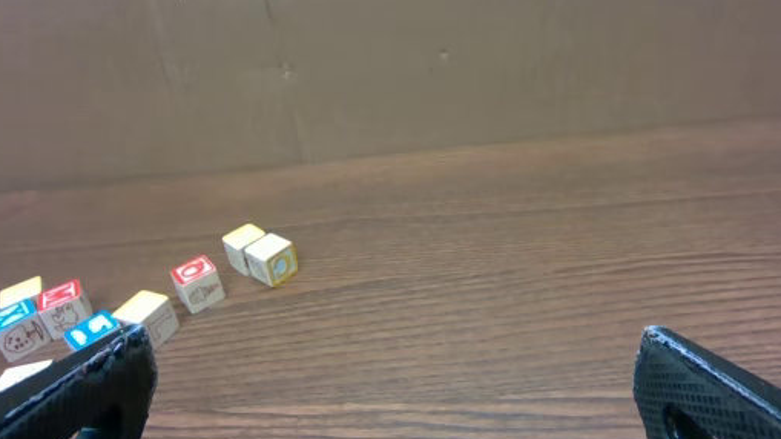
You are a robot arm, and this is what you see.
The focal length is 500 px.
* **the blocks at (194, 284)_width:** 3.3cm.
* **the wooden table at (550, 249) depth estimate:** 41.6cm.
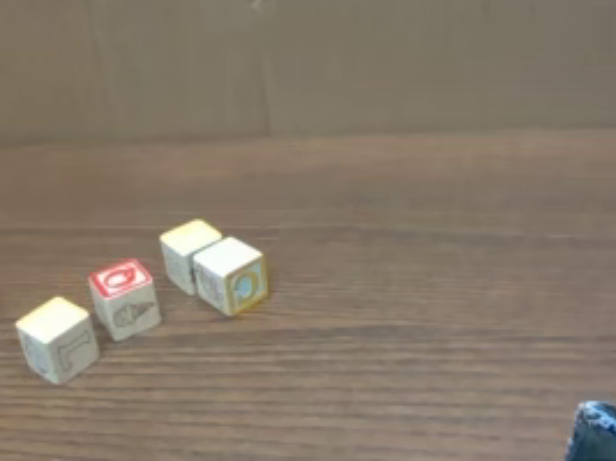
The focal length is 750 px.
* **the pale block at (58, 339)_width:** 4.2cm.
* **the pale block at (58, 339) depth estimate:** 38.9cm.
